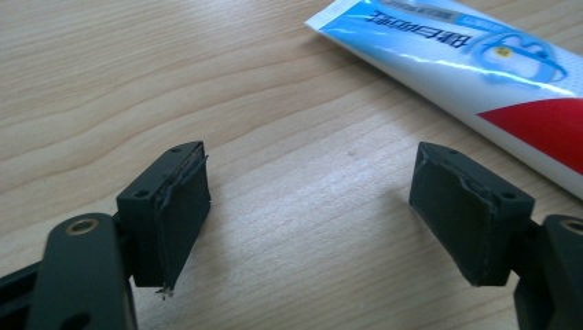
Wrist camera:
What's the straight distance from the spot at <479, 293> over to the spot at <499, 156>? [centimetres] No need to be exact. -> I'd say 5 centimetres.
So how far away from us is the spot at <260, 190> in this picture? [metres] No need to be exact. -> The depth is 0.11 metres.
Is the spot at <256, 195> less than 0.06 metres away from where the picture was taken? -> no
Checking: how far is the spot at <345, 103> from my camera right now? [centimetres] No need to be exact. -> I'd say 12 centimetres.
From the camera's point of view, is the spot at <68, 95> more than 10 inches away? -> no
